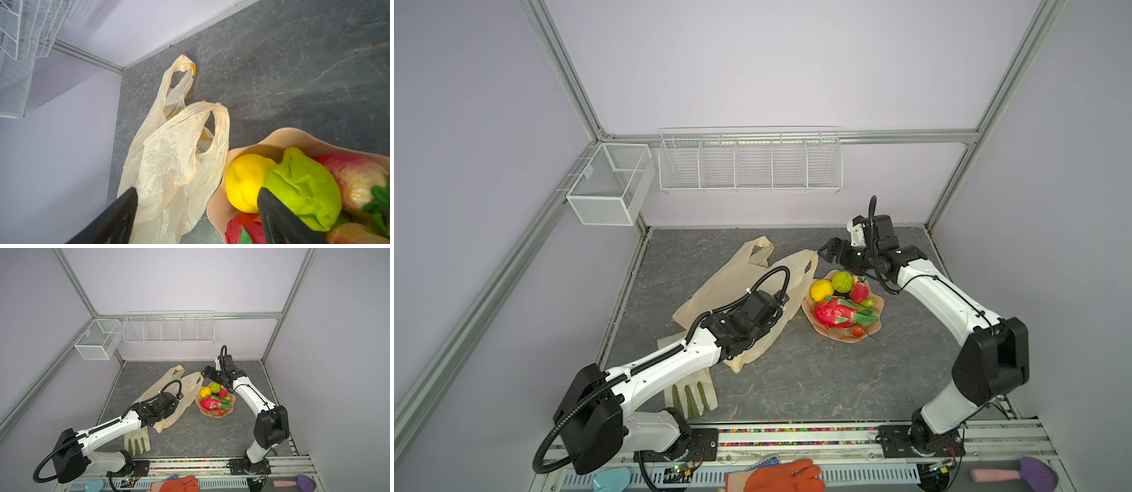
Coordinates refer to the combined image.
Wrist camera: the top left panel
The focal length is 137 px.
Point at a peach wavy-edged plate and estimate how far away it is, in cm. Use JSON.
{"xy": [272, 139], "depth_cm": 20.1}
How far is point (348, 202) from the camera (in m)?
0.13
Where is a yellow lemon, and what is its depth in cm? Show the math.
Pixel: (245, 181)
Endpoints: (236, 207), (257, 154)
Size in pixels = sqrt((257 - 236)**2 + (207 - 154)**2) = 57 px
Real size ~ 7.9 cm
Depth = focal length * real size / size in pixels = 137 * 7.9 / 57 = 19.0 cm
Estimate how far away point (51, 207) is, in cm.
53.9
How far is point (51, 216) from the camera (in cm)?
53.8
